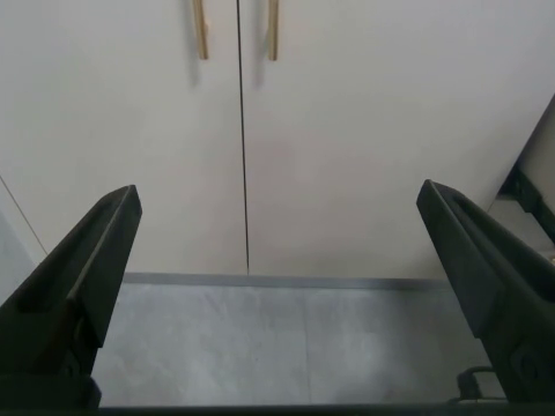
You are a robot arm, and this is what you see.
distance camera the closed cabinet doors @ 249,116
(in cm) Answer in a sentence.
The distance between the lens and the closed cabinet doors @ 249,116 is 50.3 cm.
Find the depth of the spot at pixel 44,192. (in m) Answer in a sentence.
The estimated depth of the spot at pixel 44,192 from the camera is 0.582 m.
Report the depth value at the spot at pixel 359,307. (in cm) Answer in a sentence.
The camera is separated from the spot at pixel 359,307 by 79.3 cm.
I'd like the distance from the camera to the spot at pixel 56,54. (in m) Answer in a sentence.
The estimated depth of the spot at pixel 56,54 from the camera is 0.436 m.
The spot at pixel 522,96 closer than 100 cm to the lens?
yes
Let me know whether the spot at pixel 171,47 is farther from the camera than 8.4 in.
yes
